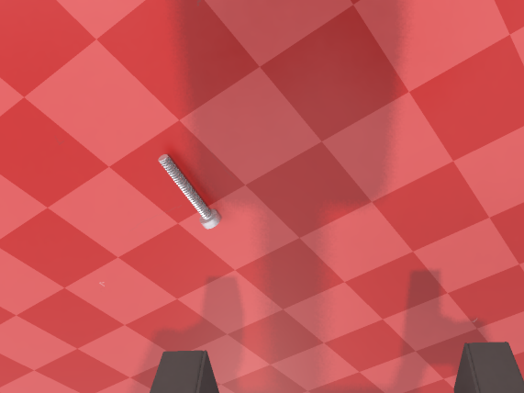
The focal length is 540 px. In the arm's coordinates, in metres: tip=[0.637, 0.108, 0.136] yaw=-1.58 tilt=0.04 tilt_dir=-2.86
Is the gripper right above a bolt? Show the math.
Bolt: pixel (189, 192)
Spot straight below the gripper: (328, 190)
Error right in the picture ≈ -0.039 m
Error up in the picture ≈ 0.005 m
Picture right, in the arm's axes = (cos(yaw), sin(yaw)) = (cos(-1.58), sin(-1.58)) = (-0.009, -1.000)
Picture up, in the arm's axes = (-sin(yaw), cos(yaw)) = (1.000, -0.009)
Move = error right × picture right + error up × picture up = -0.039 × (-0.009, -1.000) + 0.005 × (1.000, -0.009) = (0.005, 0.039) m
New position = tip + move = (0.637, 0.108) + (0.005, 0.039) = (0.642, 0.147) m
Length of the move = √(0.005² + 0.039²) = 0.039 m
Lined up (within 0.02 m)? 0.039 ≥ 0.02, so no
